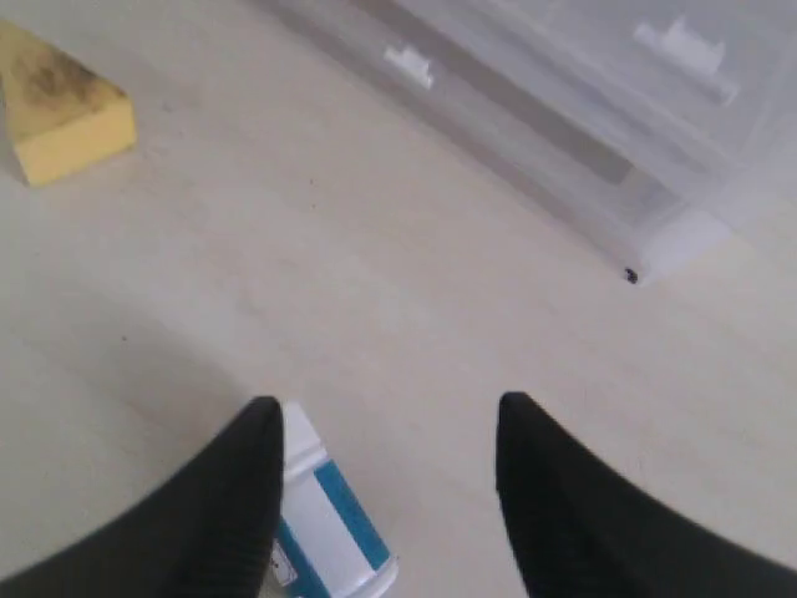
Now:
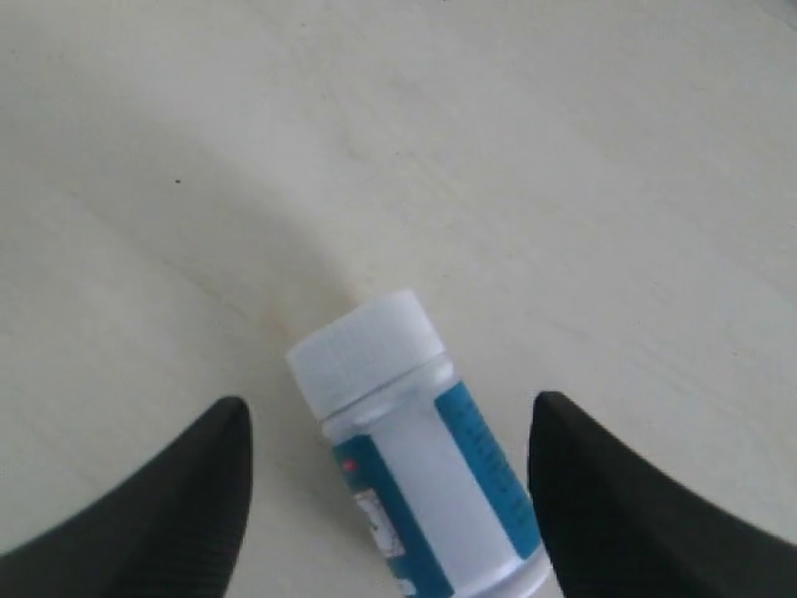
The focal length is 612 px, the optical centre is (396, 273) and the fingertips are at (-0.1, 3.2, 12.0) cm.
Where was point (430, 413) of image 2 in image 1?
[311, 481]
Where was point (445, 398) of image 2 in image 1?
[321, 470]
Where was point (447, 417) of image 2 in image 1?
[323, 483]
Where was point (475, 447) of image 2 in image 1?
[341, 501]
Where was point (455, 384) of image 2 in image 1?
[327, 462]
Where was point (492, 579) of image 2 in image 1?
[354, 586]
